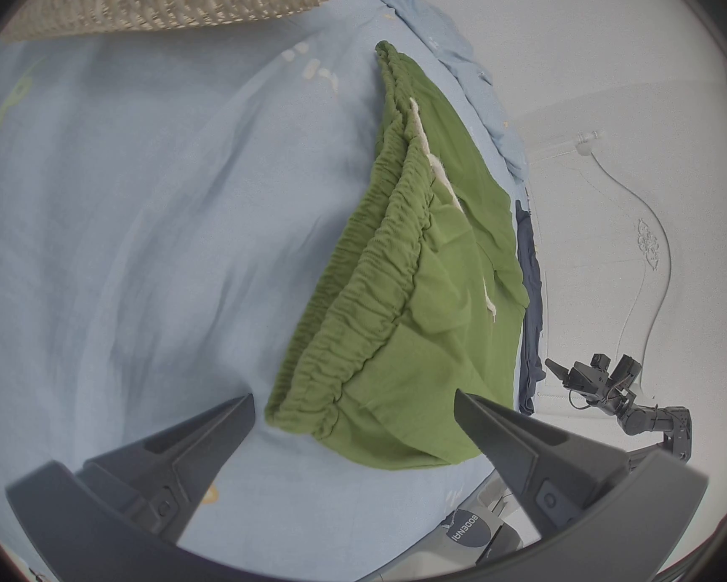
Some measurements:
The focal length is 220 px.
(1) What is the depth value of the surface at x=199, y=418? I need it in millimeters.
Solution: 55 millimeters.
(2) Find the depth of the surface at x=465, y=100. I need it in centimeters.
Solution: 43 centimeters.
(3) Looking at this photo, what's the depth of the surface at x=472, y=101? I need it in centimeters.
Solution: 46 centimeters.
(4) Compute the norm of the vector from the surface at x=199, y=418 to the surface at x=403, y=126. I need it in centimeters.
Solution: 18 centimeters.
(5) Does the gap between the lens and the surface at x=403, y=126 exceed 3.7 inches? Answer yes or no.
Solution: Yes.
